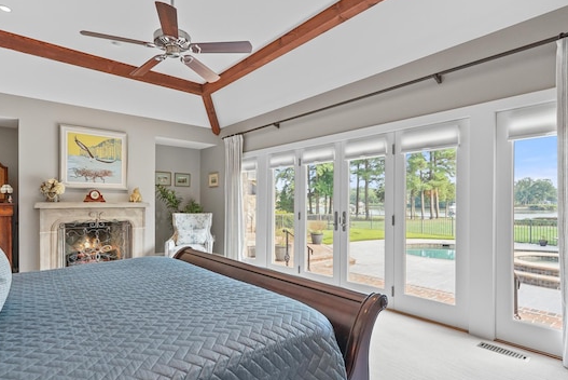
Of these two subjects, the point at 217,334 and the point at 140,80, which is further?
the point at 140,80

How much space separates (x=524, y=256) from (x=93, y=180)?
5400 millimetres

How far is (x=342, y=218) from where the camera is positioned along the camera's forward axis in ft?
13.3

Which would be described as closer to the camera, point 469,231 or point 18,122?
point 469,231

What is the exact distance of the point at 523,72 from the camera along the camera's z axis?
274cm

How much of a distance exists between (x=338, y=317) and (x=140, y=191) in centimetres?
465

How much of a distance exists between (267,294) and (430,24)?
9.55ft

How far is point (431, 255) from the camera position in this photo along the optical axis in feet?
10.9

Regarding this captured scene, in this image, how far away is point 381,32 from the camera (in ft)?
10.8

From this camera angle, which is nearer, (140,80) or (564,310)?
(564,310)

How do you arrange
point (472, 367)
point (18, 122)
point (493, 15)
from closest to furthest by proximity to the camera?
point (472, 367)
point (493, 15)
point (18, 122)

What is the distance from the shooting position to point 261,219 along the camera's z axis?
523 cm

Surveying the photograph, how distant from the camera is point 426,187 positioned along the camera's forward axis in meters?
3.38

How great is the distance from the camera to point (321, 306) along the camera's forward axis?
1486mm

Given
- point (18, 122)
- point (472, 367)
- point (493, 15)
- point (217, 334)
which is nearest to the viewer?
point (217, 334)

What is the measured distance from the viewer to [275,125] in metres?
4.94

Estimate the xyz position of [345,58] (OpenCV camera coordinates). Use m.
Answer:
(0.69, -1.50, 3.71)

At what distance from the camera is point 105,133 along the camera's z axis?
4.79 m

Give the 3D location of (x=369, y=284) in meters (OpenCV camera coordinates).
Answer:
(1.00, 1.13, 3.77)

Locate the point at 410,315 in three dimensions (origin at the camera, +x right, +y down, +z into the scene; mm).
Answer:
(1322, 1333, 3364)

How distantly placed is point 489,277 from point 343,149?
2069 mm

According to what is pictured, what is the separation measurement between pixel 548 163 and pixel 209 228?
184 inches

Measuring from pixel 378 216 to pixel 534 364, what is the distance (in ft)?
5.89
